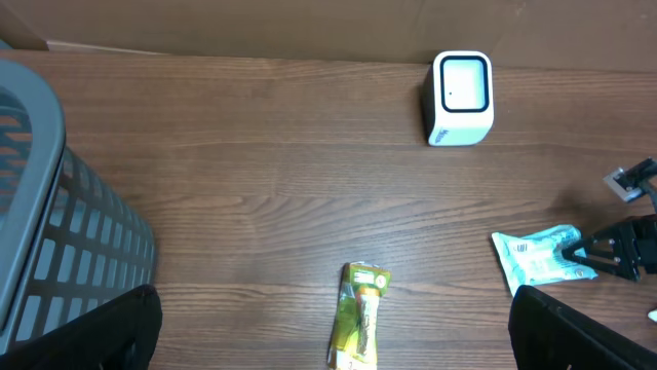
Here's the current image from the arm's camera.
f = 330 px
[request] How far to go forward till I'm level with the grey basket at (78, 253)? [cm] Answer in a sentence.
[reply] The forward distance from the fingertips along the approach axis to the grey basket at (78, 253) is 13.8 cm.
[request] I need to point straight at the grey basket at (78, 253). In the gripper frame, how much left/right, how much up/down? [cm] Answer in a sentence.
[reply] In the gripper's own frame, pointing the fingers straight at the grey basket at (78, 253) calls for a shift of 19.8 cm to the left and 8.9 cm down.
